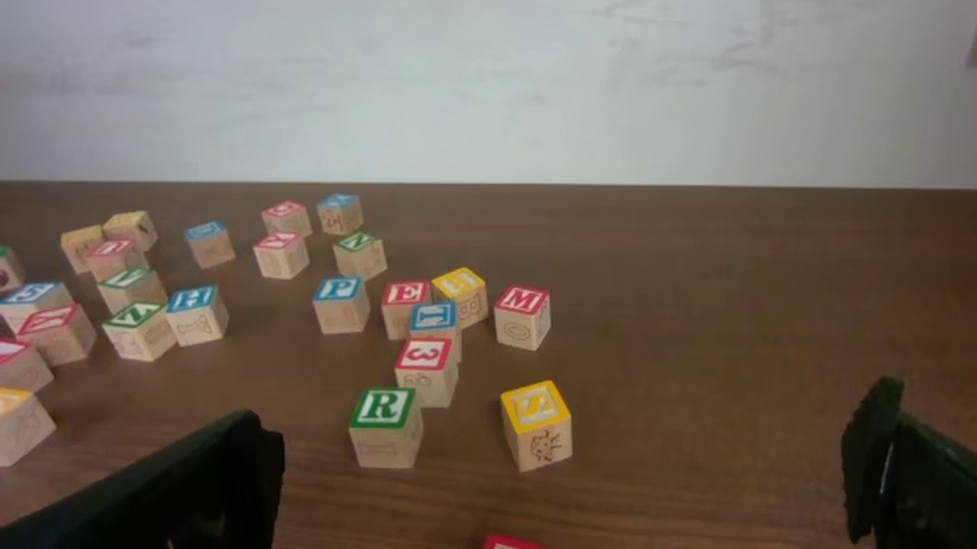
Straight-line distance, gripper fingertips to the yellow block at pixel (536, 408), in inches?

roughly 8.0 inches

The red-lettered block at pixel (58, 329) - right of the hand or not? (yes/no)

no

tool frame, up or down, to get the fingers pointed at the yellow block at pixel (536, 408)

To aim directly at the yellow block at pixel (536, 408), the end effector must shift, in its own frame, down.

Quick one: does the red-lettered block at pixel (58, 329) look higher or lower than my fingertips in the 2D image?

The red-lettered block at pixel (58, 329) is higher in the 2D image.

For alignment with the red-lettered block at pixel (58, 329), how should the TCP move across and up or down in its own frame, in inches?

The gripper should go 13.2 inches left and 5.5 inches down.

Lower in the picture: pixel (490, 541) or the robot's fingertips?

In the picture, pixel (490, 541) appears lower than the robot's fingertips.

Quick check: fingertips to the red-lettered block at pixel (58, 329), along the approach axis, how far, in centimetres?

Around 24.7 centimetres to go.

